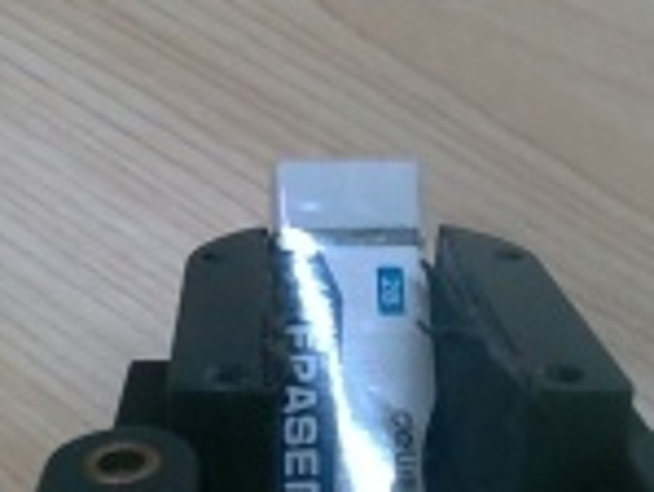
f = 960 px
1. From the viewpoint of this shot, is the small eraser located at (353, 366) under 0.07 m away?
No.
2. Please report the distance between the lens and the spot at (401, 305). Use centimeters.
9.9 cm.
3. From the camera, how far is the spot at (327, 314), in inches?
3.9 in.
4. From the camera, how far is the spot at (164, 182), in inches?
5.5 in.
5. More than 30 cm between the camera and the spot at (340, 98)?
No.
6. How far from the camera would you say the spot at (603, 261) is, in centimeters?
13.4 cm.
